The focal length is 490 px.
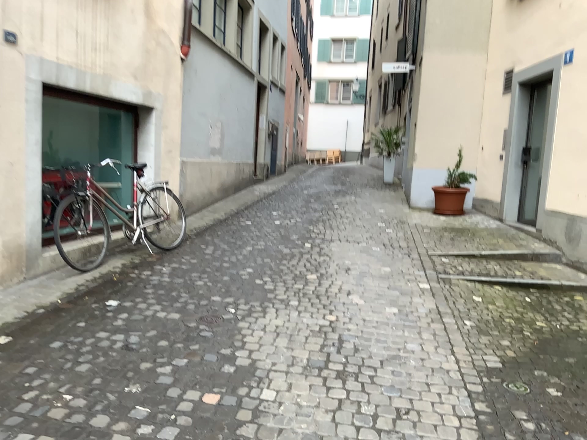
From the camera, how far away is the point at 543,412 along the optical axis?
8.18 ft

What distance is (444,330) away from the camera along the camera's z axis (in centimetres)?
348

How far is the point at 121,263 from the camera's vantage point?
464cm

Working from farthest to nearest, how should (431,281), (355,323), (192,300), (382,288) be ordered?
(431,281) > (382,288) > (192,300) > (355,323)

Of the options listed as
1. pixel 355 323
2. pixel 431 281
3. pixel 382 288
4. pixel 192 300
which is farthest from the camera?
pixel 431 281

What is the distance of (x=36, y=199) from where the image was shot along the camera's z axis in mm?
3943

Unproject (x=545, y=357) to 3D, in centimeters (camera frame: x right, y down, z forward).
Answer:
(167, 89, 317)

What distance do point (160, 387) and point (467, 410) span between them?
1.58 meters

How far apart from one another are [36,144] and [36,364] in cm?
194

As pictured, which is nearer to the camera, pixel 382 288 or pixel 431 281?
pixel 382 288

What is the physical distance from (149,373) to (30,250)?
6.34 feet

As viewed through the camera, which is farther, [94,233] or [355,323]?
[94,233]

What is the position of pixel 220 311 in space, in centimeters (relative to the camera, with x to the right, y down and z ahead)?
(-51, 67, 360)

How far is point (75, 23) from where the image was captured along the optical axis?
4.28 metres

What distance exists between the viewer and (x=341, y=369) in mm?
2826

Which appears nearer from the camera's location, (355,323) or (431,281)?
(355,323)

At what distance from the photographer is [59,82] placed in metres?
4.18

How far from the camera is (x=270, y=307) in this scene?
3.74m

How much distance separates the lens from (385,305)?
12.8ft

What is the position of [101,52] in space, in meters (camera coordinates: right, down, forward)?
(-1.79, -1.60, 4.66)

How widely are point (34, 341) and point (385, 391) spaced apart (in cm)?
210

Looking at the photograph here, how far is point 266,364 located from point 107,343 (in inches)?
38.9

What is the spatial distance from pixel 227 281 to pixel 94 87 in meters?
2.21
